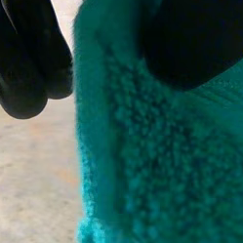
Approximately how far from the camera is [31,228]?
55.9cm

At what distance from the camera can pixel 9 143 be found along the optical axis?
23.80 inches

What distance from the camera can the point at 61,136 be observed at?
58.0 centimetres

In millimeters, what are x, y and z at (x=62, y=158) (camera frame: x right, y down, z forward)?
(-90, 56, 571)

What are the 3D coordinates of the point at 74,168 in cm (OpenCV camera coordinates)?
(-7.0, 6.9, 56.3)

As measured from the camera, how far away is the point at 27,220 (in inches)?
22.20

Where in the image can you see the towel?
[224,209]

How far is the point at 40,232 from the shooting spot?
0.553 meters

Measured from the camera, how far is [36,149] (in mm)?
587

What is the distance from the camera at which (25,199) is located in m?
0.572

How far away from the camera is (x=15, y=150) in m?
0.598
